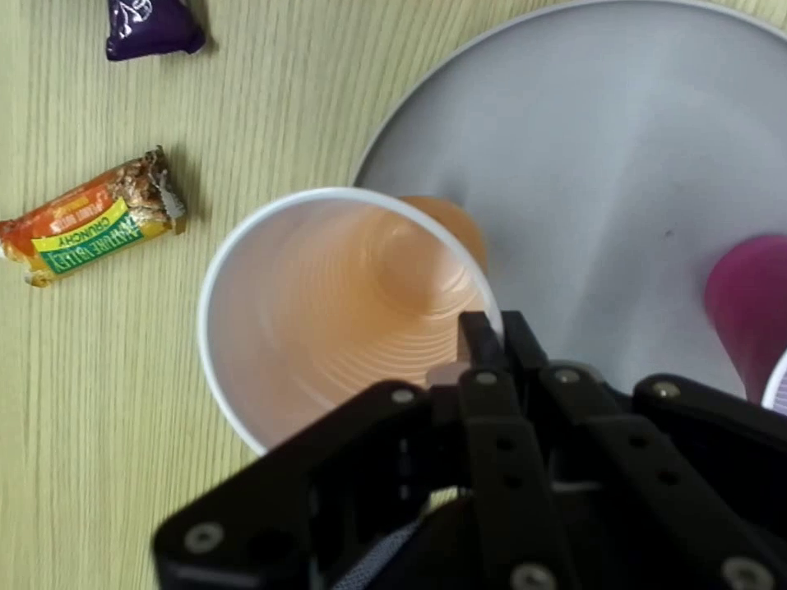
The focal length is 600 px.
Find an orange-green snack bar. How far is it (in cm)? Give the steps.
Position in the image: (90, 219)
Opposite edges: (72, 189), (103, 256)
Size in pixels = sqrt((103 - 72)^2 + (256 - 189)^2) = 74 px
Physical size: about 4.0 cm
Distance = focal length * physical size / size in pixels = 600 * 4.0 / 74 = 32.4 cm
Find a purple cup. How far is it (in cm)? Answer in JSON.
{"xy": [774, 302], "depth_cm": 20.2}
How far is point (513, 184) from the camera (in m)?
0.30
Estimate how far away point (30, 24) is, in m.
0.34
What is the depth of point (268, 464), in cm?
10.1
